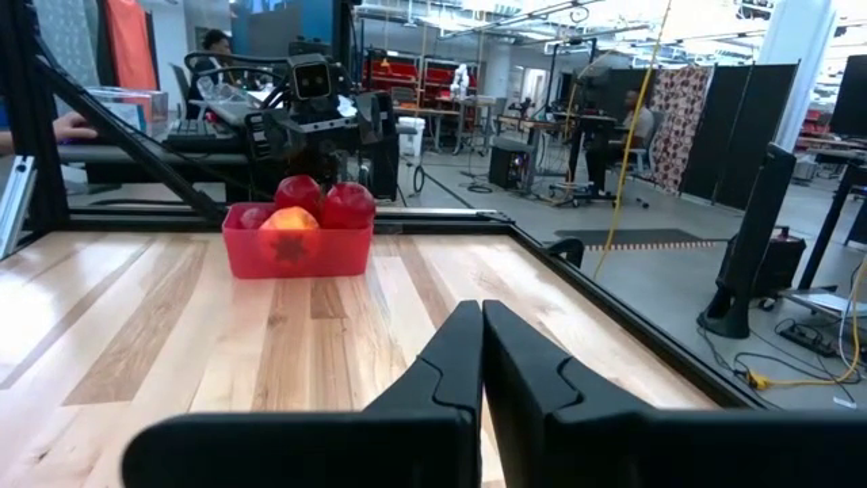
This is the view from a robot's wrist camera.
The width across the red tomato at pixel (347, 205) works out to 6.5 cm.
